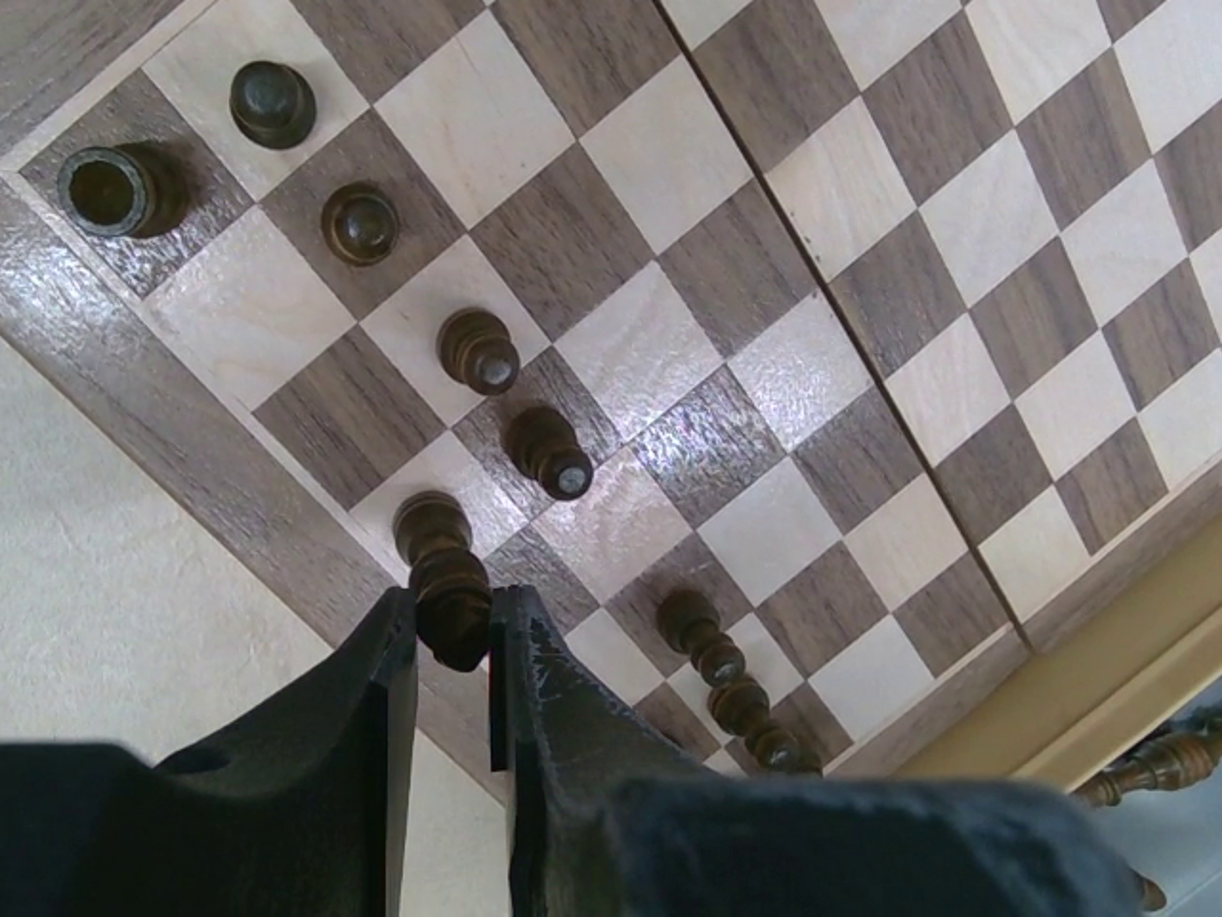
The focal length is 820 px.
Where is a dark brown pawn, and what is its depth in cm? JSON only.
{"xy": [543, 440], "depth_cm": 17.7}
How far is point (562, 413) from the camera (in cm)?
18.8
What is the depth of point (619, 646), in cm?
21.1
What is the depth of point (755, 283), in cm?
18.8
